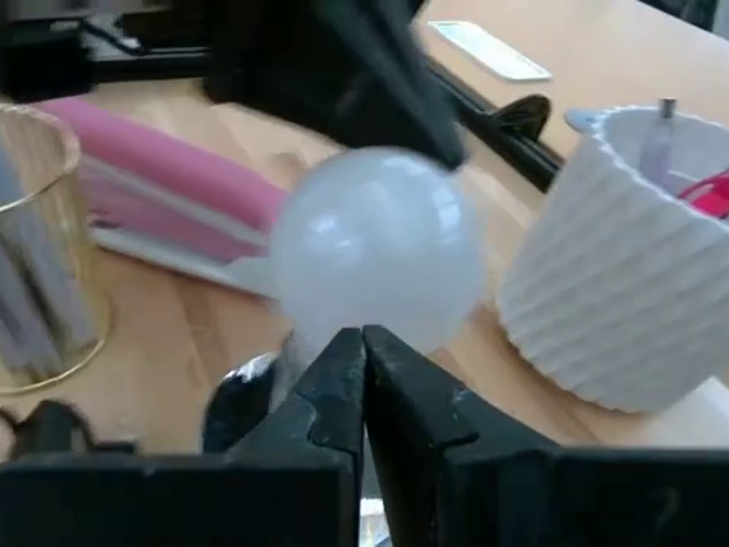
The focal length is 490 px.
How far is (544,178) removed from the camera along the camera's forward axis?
41.9 centimetres

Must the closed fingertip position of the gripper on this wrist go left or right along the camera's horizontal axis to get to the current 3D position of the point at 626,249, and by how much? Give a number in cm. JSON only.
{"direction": "right", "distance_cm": 11.0}

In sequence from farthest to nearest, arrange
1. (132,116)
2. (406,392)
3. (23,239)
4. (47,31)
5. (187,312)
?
(132,116) → (187,312) → (23,239) → (47,31) → (406,392)

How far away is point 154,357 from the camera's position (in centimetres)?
23.4

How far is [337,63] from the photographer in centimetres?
13.7

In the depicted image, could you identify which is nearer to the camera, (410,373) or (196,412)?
(410,373)

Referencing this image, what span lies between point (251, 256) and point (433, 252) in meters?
0.152

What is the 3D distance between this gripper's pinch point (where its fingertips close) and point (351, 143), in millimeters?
69

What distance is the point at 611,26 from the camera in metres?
0.877

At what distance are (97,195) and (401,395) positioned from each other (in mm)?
234

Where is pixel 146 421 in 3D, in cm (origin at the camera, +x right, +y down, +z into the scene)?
(-9.7, 6.6, 21.1)

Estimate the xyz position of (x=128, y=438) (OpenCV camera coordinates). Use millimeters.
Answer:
(-103, 72, 204)

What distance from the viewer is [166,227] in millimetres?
254

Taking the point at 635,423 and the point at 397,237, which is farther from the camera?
the point at 635,423

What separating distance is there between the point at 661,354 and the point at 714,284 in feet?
0.142

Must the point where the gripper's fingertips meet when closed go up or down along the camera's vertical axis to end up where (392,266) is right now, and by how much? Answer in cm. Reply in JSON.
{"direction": "up", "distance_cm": 1.9}

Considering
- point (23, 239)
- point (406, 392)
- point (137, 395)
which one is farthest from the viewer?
point (137, 395)

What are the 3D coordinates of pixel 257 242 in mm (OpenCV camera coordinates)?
(-55, -16, 248)

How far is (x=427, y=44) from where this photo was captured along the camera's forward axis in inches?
24.79

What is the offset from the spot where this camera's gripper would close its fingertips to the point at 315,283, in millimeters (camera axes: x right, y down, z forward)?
(-13, -15, 11)

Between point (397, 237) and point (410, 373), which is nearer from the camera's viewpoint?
point (410, 373)

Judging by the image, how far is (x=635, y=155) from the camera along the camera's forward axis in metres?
0.270

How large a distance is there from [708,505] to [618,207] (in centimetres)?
20.3

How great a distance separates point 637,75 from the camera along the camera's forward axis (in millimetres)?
713

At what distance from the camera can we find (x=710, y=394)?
0.303 metres

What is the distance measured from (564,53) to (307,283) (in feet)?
2.405

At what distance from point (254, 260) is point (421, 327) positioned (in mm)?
148
